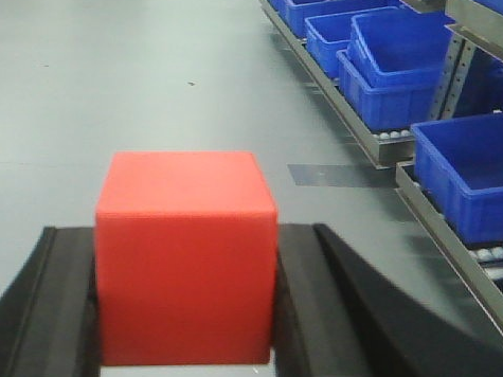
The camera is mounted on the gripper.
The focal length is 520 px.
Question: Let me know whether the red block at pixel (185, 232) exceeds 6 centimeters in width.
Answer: no

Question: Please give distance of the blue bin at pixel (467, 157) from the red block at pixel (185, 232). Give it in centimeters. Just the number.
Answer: 163.8

